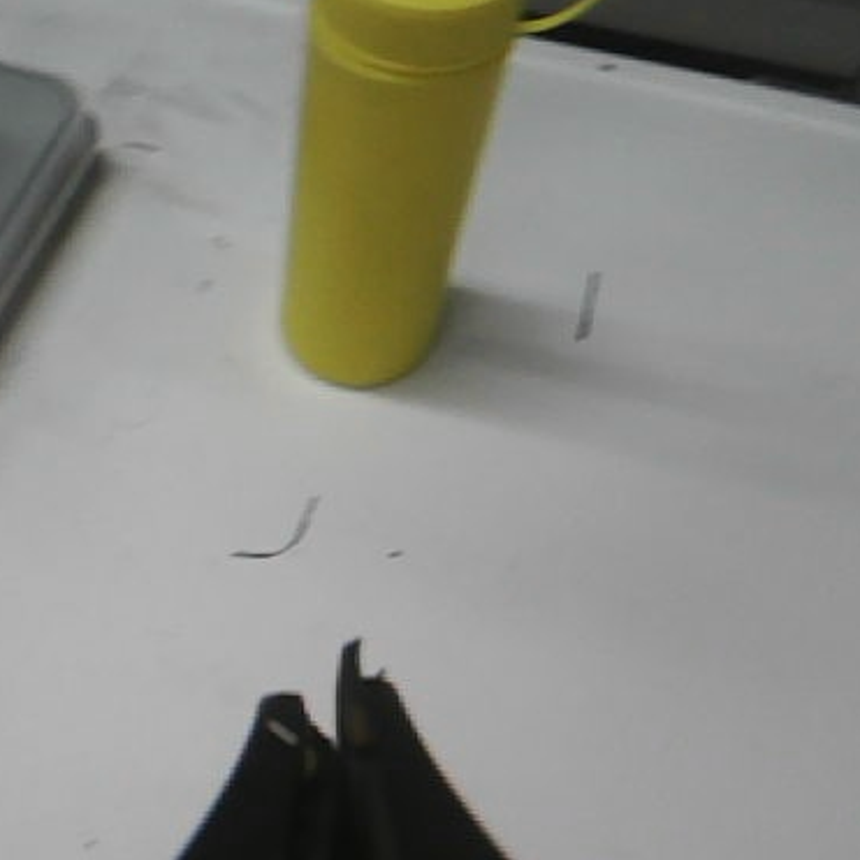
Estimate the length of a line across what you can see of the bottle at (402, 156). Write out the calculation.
Real size ≈ 5.6 cm
Opposite edges: (300, 144), (475, 165)
Apparent size = √((475 - 300)² + (165 - 144)²) = 176 px
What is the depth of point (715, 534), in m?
0.42
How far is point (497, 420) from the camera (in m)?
0.44
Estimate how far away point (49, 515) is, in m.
0.40
